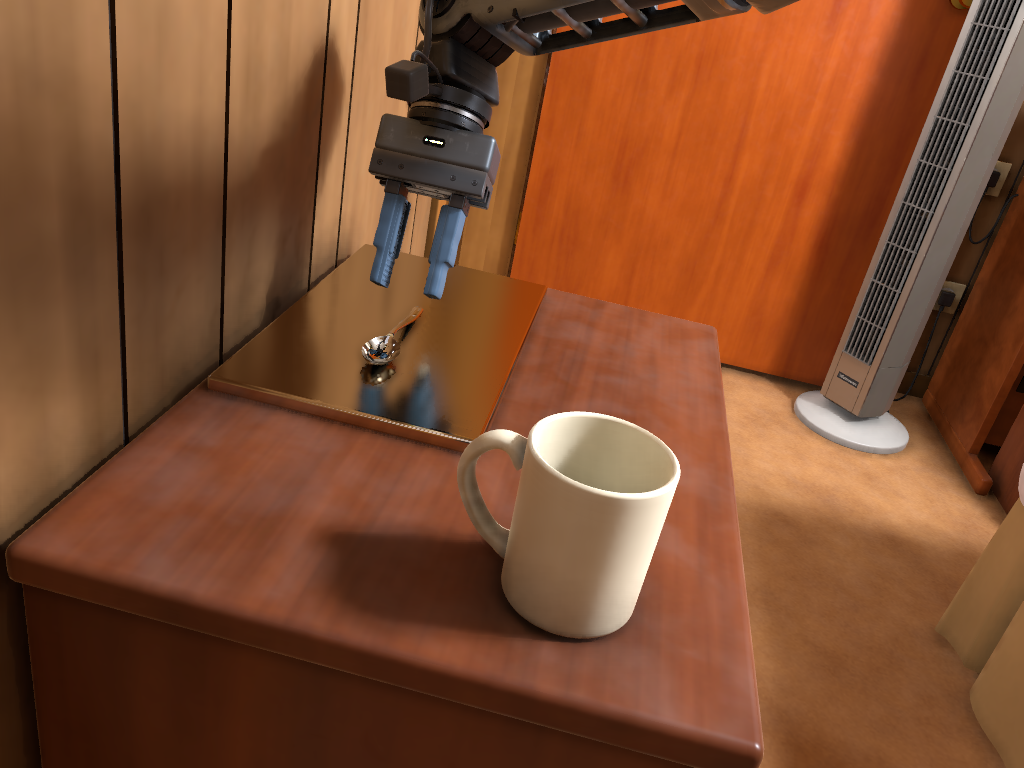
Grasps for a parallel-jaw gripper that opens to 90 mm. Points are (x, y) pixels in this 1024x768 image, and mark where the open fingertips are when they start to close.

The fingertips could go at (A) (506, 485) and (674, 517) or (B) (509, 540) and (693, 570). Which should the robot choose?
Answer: A

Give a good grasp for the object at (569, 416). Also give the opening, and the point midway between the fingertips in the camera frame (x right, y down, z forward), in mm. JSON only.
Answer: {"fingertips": [[509, 476], [675, 523]], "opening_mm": 90, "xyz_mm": [42, 61, 447]}

